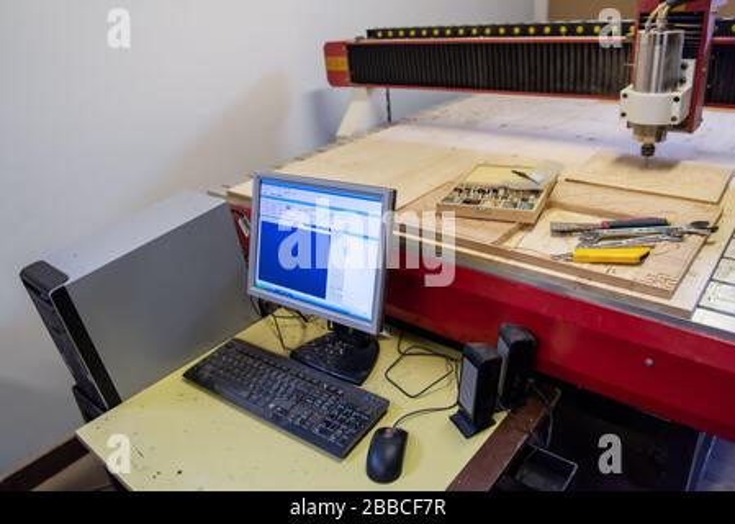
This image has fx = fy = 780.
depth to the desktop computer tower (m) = 1.60
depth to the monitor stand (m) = 1.66
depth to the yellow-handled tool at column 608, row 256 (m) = 1.39
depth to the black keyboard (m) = 1.55
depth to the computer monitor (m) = 1.58
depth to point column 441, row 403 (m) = 1.54
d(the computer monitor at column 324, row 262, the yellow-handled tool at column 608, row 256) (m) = 0.55
